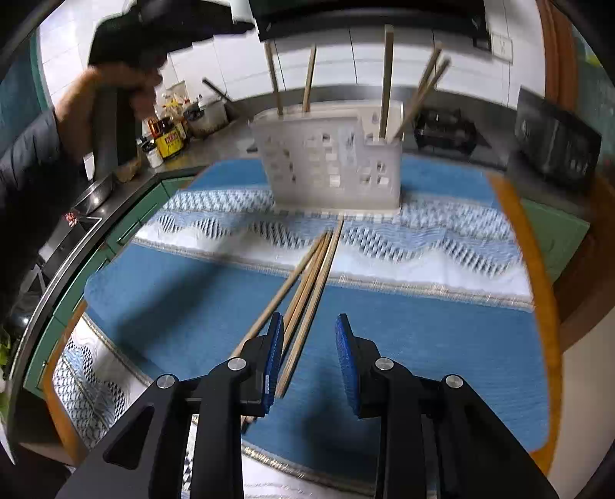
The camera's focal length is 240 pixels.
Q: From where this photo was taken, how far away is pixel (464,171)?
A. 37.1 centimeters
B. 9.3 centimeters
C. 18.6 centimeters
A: A.
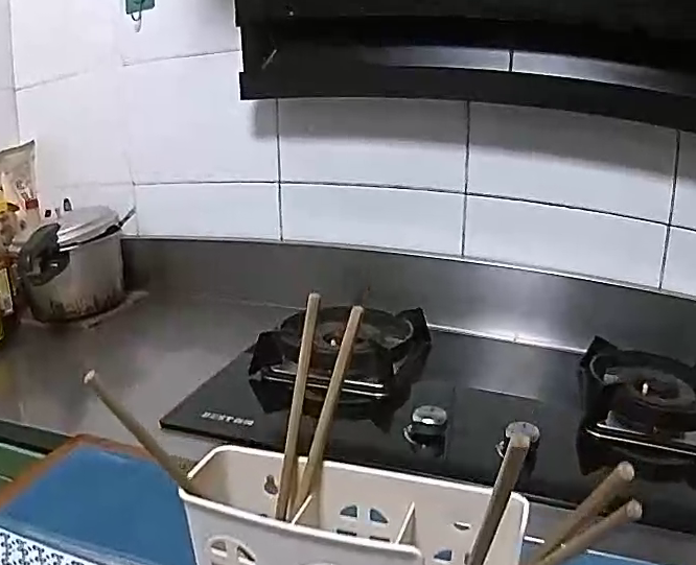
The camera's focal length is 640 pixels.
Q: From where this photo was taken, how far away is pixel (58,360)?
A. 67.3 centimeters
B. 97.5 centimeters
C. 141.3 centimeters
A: B.
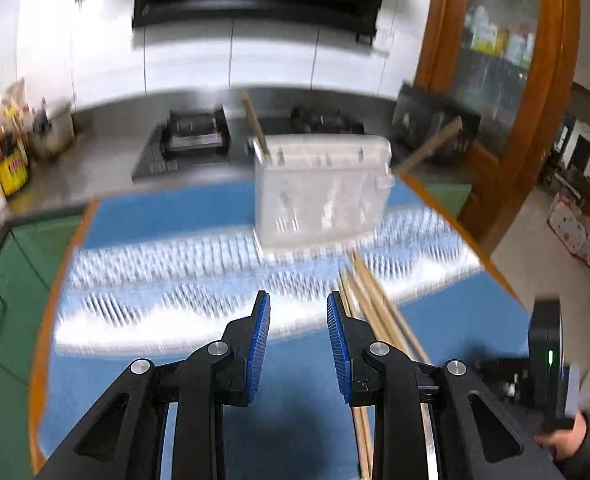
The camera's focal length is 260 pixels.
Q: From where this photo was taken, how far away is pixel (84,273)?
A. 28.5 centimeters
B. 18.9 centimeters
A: A.
